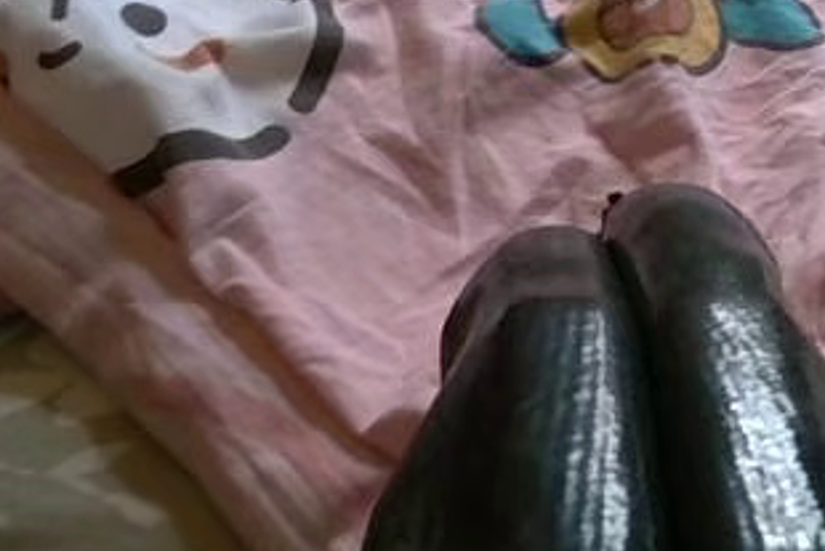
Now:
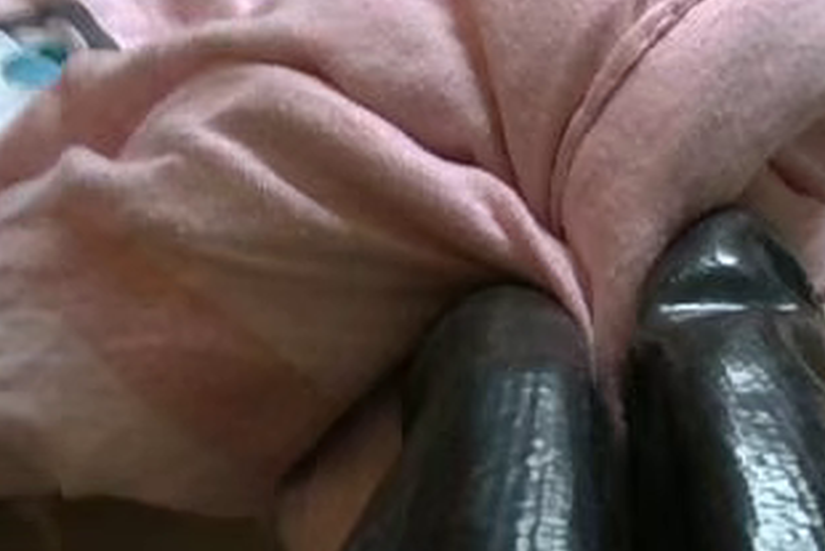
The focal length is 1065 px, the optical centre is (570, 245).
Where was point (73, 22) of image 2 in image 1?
out of view
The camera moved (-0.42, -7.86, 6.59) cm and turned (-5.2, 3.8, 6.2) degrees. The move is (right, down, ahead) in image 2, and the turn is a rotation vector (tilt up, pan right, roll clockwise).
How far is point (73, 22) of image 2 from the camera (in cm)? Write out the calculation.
Same point in image 1: out of view, so can't triangulate
Depth by eye ≈ 35.3 cm
